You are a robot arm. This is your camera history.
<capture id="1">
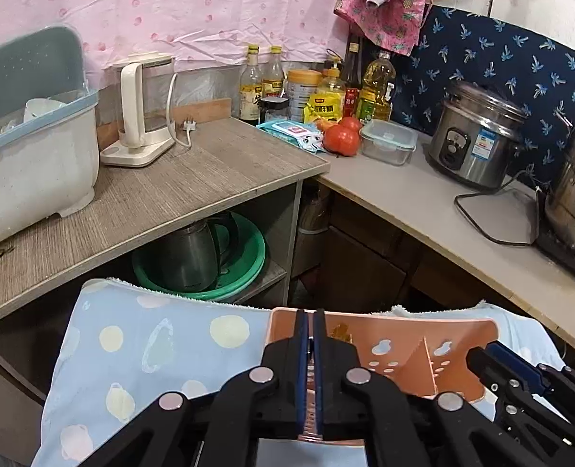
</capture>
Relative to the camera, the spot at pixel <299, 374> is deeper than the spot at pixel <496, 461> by 4 centimeters.
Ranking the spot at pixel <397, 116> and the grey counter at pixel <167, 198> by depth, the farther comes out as the spot at pixel <397, 116>.
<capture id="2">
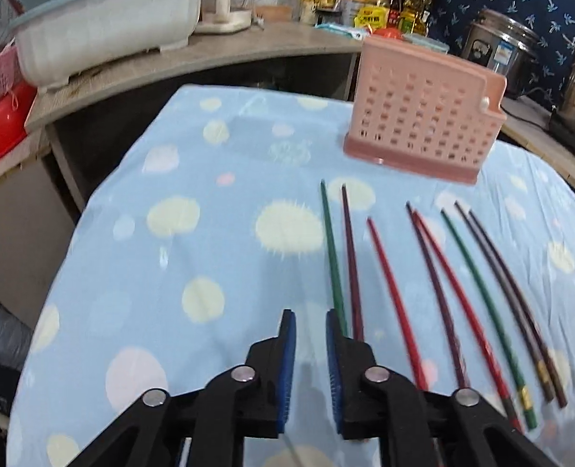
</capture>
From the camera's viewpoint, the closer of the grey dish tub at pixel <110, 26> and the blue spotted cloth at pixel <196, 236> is the blue spotted cloth.
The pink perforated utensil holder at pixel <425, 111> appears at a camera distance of 28 centimeters.
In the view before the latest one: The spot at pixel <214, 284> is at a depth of 74 centimeters.
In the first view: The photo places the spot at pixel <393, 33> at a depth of 83 centimeters.
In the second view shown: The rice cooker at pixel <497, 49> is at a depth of 58 centimeters.
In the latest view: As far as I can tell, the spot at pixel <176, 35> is 47 centimeters from the camera.
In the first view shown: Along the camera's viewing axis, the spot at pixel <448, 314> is 38 centimeters out.
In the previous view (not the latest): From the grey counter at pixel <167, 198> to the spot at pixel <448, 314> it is 49 centimeters.
